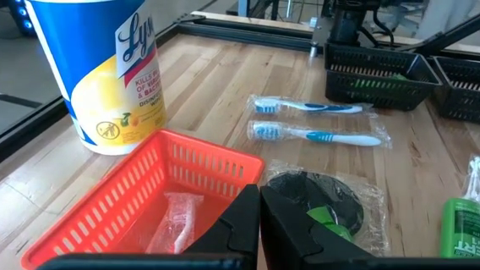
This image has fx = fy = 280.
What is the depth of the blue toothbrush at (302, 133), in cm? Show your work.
Real span ≈ 16.6 cm
Endpoints: (250, 129), (380, 140)
Span in the image = √((380 - 250)² + (140 - 129)²) = 130 px
Depth = focal length × real span / span in the image = 280 × 16.6 / 130 = 35.8 cm
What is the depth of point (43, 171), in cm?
29.6
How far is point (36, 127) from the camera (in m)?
0.343
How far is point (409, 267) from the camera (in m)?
0.035
